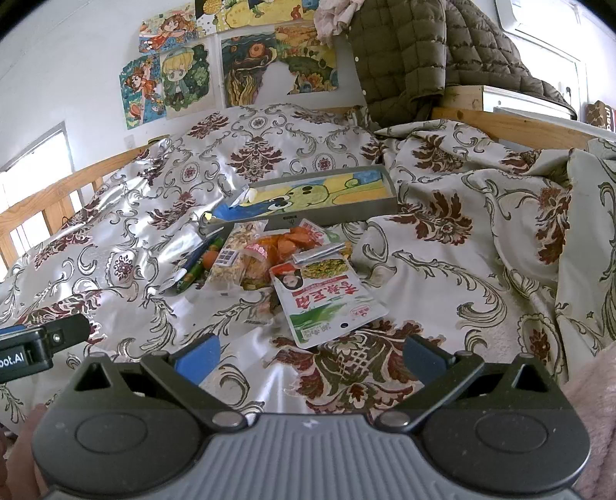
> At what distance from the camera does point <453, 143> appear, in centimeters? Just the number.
50.5
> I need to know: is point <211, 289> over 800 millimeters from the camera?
Nope.
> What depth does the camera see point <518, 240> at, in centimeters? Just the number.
30.0
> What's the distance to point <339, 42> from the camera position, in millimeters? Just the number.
1005
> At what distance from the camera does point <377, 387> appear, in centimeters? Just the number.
20.8
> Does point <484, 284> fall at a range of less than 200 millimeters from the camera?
Nope.
